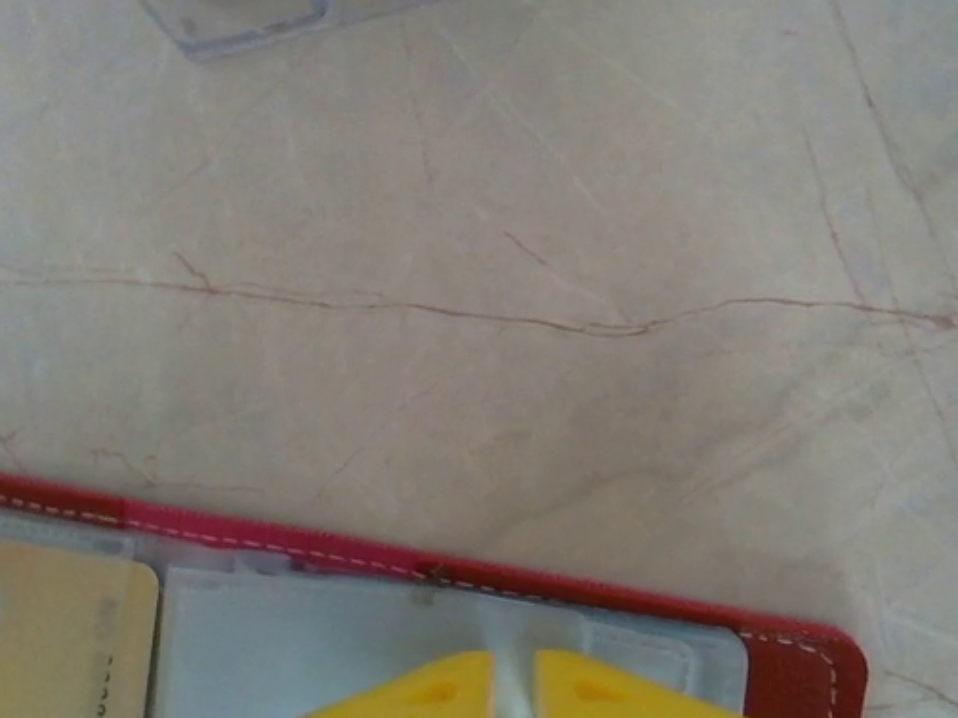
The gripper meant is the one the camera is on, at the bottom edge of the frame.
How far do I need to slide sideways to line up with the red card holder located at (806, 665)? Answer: 37 mm right
